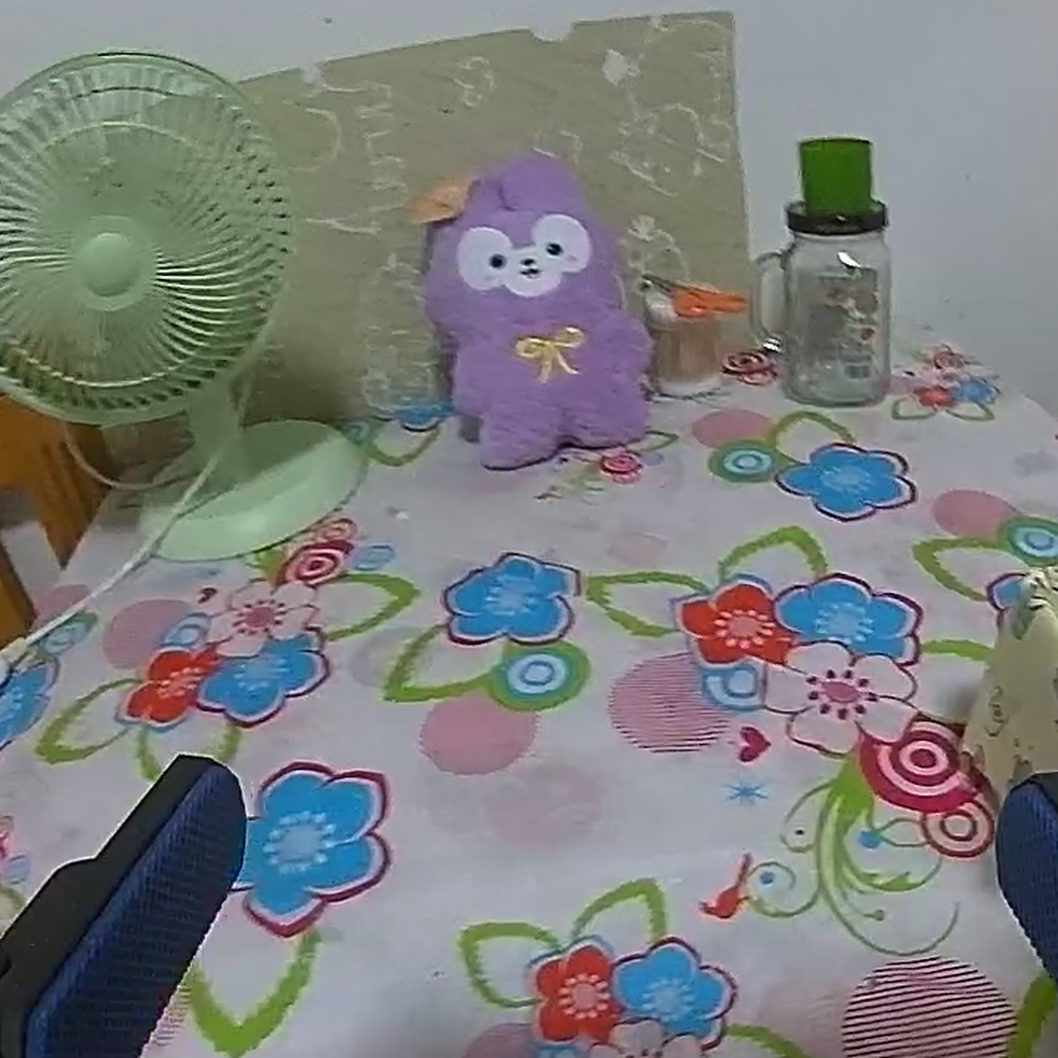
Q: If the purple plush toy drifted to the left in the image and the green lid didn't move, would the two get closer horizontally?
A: No.
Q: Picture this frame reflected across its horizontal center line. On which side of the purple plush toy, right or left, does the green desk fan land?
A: Left.
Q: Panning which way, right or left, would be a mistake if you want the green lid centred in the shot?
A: Left.
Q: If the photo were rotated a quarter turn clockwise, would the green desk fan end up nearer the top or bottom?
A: Top.
